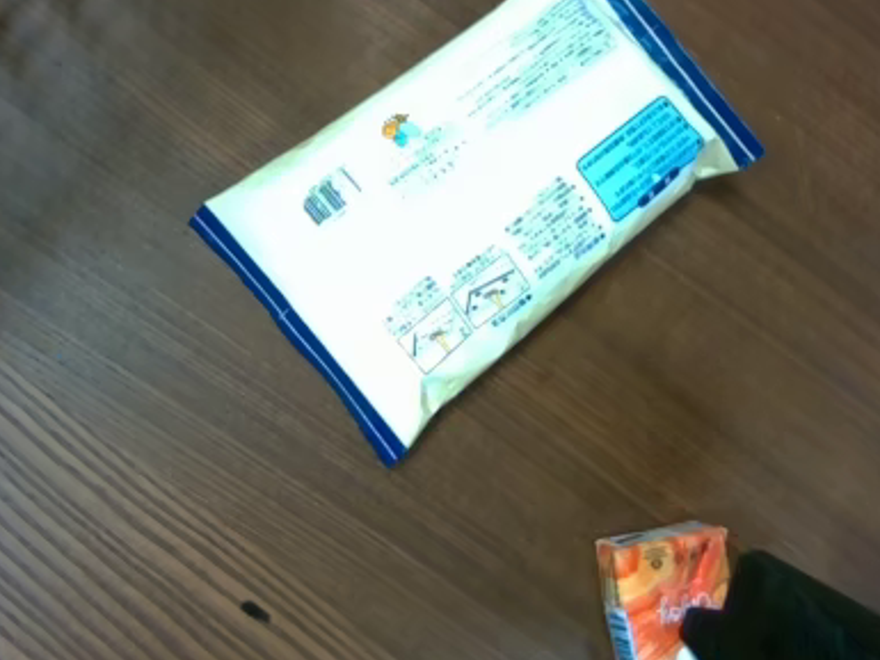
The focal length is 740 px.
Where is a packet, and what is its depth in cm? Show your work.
Location: (417, 231)
Endpoints: (291, 340), (669, 34)
Apparent size = √((669 − 291)² + (340 − 34)²) = 486 px
True size ≈ 23.1 cm
Depth = focal length × true size / apparent size = 740 × 23.1 / 486 = 35.2 cm
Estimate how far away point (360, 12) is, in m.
0.364
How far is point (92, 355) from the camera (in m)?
0.319
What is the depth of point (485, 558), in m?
0.330
